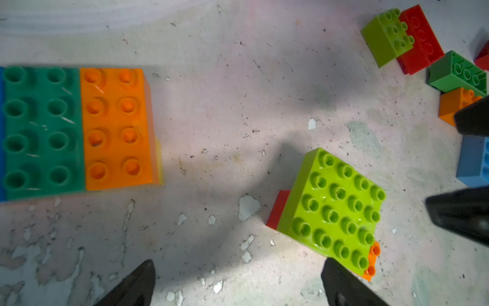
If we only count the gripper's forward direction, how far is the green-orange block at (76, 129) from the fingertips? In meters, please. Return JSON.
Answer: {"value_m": 0.025}
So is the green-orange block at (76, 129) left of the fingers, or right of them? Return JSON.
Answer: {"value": "left"}
